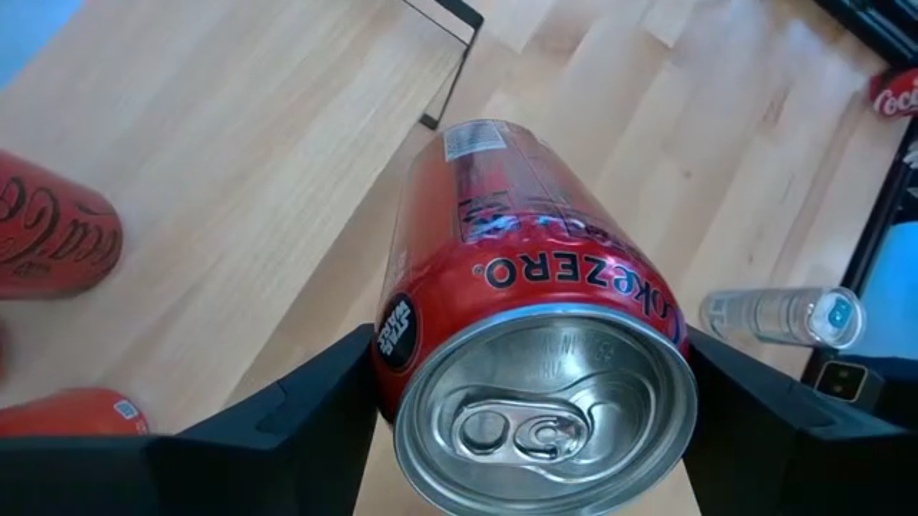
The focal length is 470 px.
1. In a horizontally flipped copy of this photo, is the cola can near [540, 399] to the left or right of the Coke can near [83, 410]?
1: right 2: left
2
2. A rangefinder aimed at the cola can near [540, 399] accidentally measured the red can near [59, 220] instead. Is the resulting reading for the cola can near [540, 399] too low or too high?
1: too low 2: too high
2
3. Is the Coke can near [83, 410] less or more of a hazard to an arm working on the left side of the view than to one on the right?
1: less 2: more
2
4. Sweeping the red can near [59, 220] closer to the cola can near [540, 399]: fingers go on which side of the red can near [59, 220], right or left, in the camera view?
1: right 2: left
2
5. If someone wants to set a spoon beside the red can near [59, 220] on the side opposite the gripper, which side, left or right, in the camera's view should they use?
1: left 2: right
1
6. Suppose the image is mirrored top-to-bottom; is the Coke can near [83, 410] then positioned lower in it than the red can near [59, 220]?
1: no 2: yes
1
